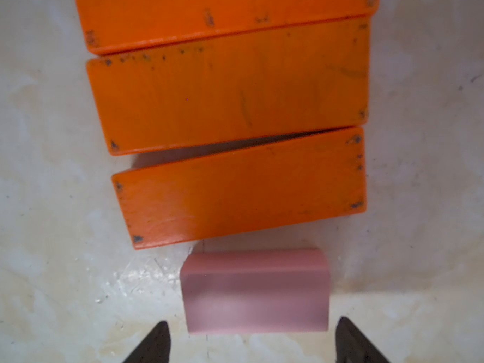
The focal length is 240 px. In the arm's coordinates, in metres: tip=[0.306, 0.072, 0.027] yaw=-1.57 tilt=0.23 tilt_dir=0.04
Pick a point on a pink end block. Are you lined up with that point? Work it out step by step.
Pink end block: at (254, 290)
Spot straight below the gripper: (248, 336)
Error right in the picture ≈ 0.002 m
Error up in the picture ≈ 0.019 m
Picture right, in the arm's axes = (cos(yaw), sin(yaw)) = (cos(-1.57), sin(-1.57)) = (0.001, -1.000)
Picture up, in the arm's axes = (-sin(yaw), cos(yaw)) = (1.000, 0.001)
Move = error right × picture right + error up × picture up = 0.002 × (0.001, -1.000) + 0.019 × (1.000, 0.001) = (0.019, -0.002) m
New position = tip + move = (0.306, 0.072) + (0.019, -0.002) = (0.325, 0.070) m
Distance to move = √(0.019² + (-0.002)²) = 0.019 m
Lined up (within 0.02 m)? 0.019 < 0.02, so yes
